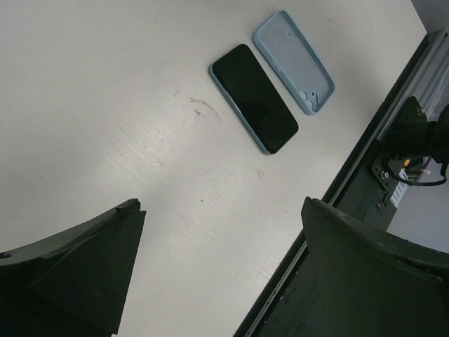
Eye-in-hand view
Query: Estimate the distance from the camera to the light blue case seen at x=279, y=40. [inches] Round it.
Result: 16
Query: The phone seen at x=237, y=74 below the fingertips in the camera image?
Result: Nope
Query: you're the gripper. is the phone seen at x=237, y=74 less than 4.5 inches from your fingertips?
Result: Nope
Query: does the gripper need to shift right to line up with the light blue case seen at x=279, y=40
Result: Yep
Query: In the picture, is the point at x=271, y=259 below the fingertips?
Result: Yep
